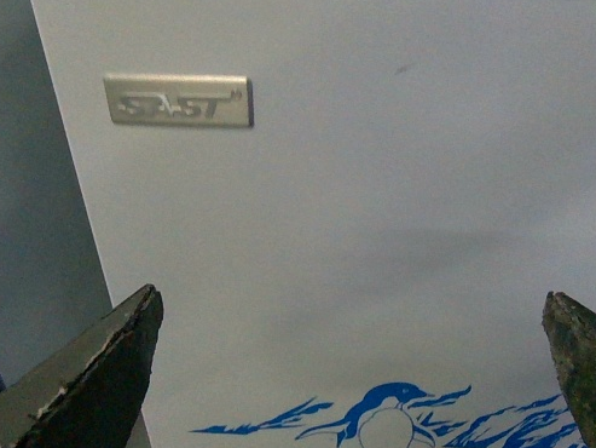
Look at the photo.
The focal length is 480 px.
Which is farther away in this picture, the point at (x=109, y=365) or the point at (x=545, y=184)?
point at (x=545, y=184)
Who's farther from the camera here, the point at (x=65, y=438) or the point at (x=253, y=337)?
point at (x=253, y=337)
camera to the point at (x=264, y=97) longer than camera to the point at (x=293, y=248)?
No.
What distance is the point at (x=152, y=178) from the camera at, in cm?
25.9
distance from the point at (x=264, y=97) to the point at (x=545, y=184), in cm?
15.3
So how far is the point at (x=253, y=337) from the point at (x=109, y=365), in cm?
24.7
